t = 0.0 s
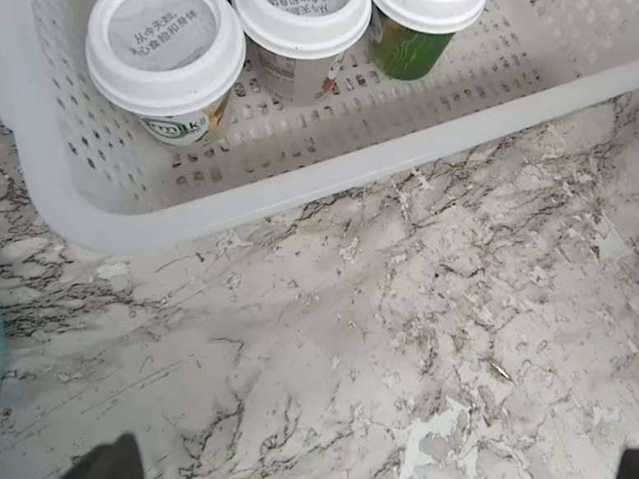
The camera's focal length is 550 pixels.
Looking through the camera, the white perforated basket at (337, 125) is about 0.345 metres away.
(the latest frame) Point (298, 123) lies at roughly 0.345 metres from the camera.
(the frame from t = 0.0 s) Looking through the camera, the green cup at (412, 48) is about 0.309 metres away.
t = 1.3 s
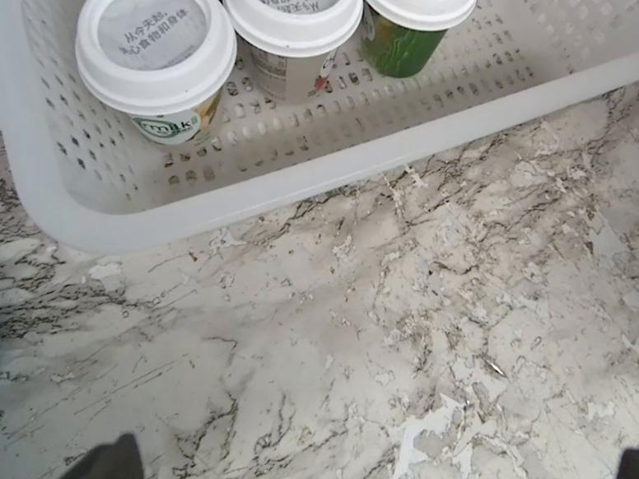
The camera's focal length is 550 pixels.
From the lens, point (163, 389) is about 0.292 metres away.
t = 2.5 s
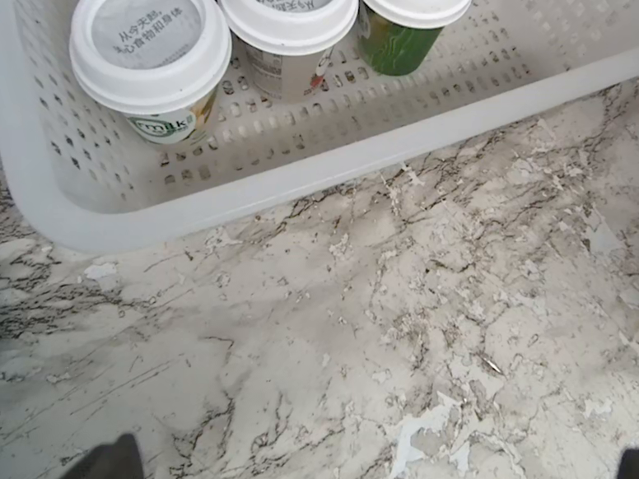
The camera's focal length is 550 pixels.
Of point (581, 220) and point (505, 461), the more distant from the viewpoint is point (581, 220).
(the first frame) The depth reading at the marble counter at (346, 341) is 0.306 metres.
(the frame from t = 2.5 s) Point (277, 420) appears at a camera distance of 0.291 metres.
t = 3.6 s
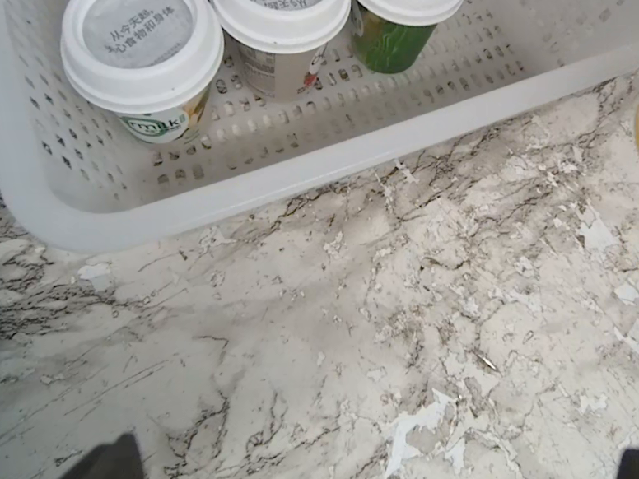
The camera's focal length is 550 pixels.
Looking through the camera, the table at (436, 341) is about 0.309 metres away.
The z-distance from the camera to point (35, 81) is 0.236 metres.
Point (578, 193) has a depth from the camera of 0.347 metres.
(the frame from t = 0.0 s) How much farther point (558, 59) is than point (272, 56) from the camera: 0.067 metres.
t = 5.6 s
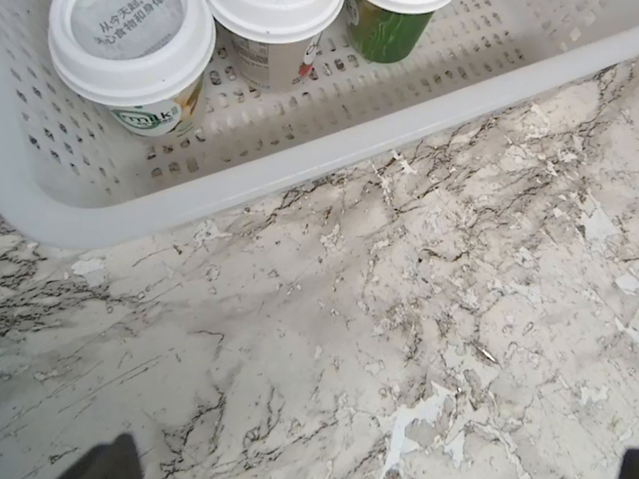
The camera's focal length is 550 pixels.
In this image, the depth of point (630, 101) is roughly 0.366 metres.
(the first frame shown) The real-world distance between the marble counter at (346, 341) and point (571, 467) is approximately 0.132 metres.
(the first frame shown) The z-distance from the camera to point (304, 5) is 0.275 metres.
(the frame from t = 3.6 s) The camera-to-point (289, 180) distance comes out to 0.215 metres.
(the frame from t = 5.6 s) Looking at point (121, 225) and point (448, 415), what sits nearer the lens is point (121, 225).
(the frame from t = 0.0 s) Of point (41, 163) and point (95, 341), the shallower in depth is point (41, 163).
